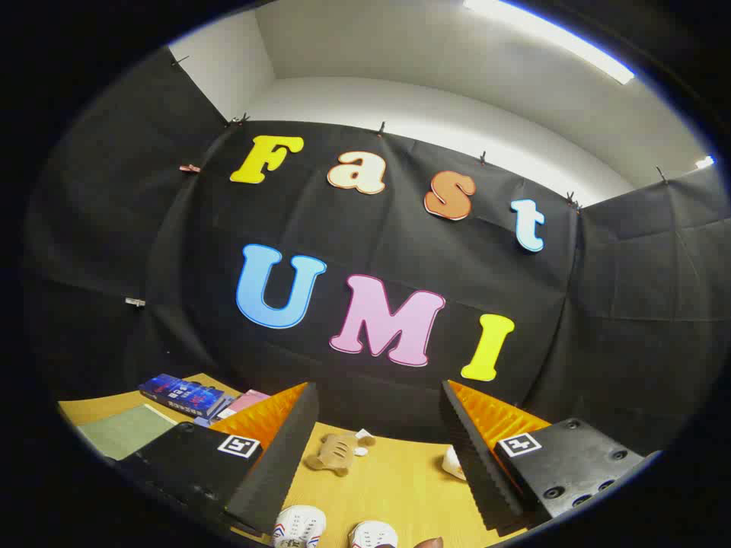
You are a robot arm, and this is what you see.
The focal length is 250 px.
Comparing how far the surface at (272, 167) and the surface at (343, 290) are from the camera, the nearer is the surface at (343, 290).
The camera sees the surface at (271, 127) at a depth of 1109 mm.
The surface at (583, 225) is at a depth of 839 mm.
